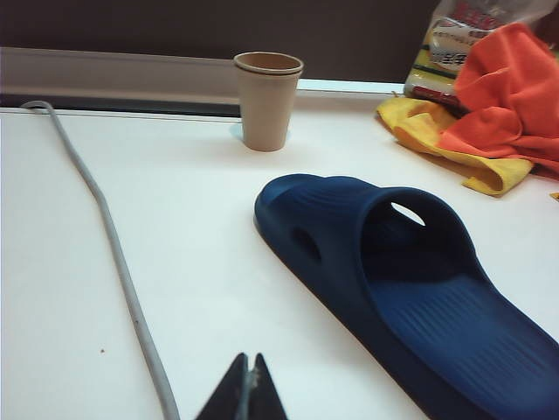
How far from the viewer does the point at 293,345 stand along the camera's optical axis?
255mm

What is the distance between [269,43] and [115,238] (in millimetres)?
427

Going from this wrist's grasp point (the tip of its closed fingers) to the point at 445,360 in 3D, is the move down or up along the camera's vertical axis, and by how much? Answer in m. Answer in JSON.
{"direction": "down", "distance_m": 0.047}

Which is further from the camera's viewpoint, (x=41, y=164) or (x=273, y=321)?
(x=41, y=164)

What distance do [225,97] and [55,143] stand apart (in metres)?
0.260

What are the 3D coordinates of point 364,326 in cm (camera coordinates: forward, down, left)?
(25.2, 7.5, -5.1)

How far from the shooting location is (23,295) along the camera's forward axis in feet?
0.895

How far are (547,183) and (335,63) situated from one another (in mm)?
357

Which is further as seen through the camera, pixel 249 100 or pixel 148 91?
pixel 148 91

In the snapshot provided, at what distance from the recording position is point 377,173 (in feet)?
1.498

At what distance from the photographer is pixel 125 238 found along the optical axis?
1.076ft

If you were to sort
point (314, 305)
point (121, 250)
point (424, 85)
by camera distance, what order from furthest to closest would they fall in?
point (424, 85)
point (121, 250)
point (314, 305)

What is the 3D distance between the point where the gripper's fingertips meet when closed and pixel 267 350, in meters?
0.163

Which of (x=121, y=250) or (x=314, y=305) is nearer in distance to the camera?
(x=314, y=305)

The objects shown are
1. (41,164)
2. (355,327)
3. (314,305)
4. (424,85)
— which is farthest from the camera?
(424,85)

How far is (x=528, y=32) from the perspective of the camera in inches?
19.57

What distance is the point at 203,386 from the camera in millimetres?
228

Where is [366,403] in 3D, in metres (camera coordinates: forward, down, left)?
(0.227, 0.111, -0.046)

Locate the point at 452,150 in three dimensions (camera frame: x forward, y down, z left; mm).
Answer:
(482, -71, -202)

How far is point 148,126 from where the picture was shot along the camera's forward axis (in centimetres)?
51.5

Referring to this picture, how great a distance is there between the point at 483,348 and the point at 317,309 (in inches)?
4.14

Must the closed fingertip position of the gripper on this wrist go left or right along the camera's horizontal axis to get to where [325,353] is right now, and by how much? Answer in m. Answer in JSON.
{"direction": "right", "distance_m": 0.035}

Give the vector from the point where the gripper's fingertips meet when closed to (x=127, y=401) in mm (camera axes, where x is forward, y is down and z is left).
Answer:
(123, 68, 77)

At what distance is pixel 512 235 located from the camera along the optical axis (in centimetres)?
37.5

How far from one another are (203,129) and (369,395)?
390 millimetres

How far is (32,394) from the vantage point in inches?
8.53

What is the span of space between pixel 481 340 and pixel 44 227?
0.337 metres
